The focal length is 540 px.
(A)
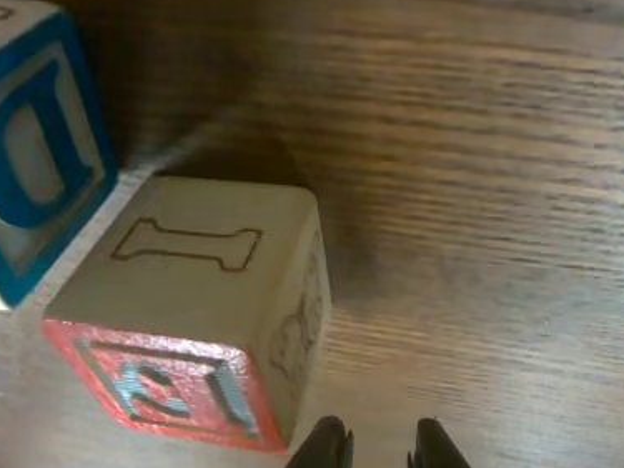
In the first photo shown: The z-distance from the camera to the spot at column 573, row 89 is 6.4 centimetres.
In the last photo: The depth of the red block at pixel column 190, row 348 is 6.8 centimetres.
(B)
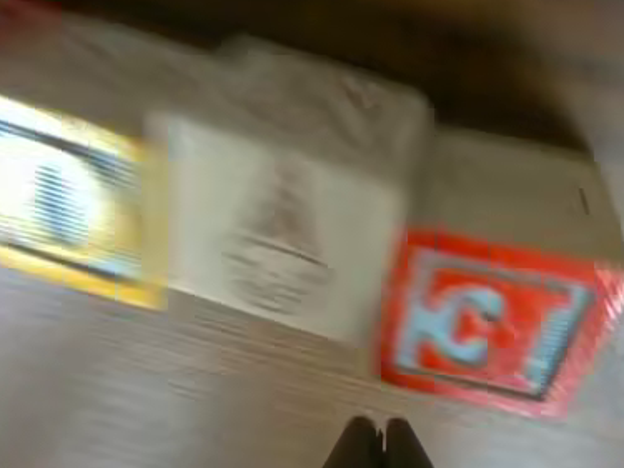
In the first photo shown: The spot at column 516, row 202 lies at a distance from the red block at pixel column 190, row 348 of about 5.0 centimetres.
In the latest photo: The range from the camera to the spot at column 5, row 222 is 7.8 centimetres.
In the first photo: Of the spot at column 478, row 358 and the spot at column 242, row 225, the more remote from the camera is the spot at column 478, row 358.
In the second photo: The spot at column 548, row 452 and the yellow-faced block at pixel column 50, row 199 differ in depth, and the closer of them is the yellow-faced block at pixel column 50, row 199.
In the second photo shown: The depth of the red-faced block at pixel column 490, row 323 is 6.7 centimetres.
